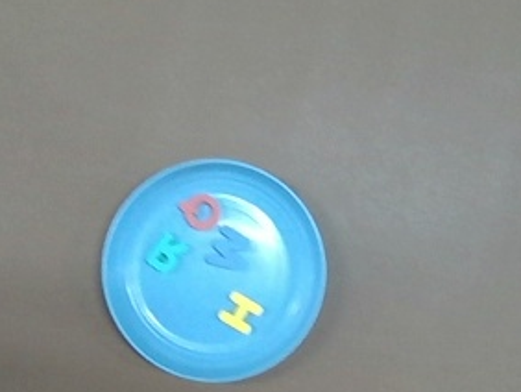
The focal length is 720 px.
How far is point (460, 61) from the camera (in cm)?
63.9
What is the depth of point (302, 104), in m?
0.643
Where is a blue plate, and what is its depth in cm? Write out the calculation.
Pixel: (170, 335)
Edge pixels: (100, 270), (326, 270)
Size in pixels = 326 - 100 = 226 px
True size: about 20.0 cm
Depth = focal length * true size / size in pixels = 720 * 20.0 / 226 = 63.7 cm
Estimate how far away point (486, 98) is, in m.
0.642
